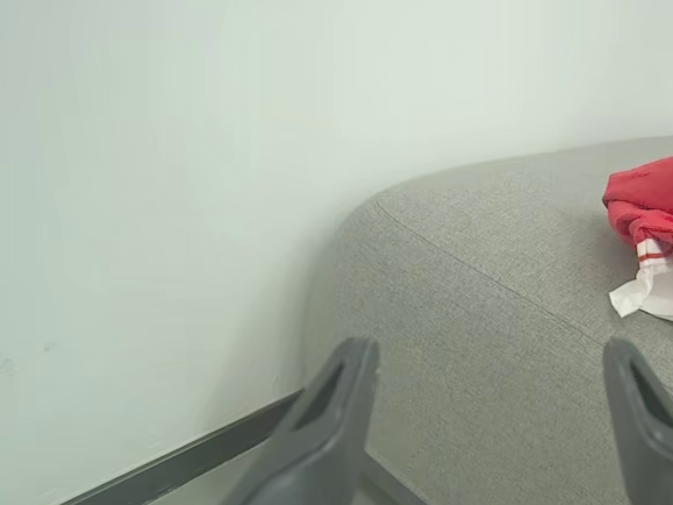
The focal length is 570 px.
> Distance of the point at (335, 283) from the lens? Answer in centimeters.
51.1
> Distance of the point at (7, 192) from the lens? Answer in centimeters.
40.2
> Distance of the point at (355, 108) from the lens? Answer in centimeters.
54.6
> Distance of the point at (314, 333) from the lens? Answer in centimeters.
54.3
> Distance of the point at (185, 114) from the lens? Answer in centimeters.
45.2
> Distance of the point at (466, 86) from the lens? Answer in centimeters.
62.9
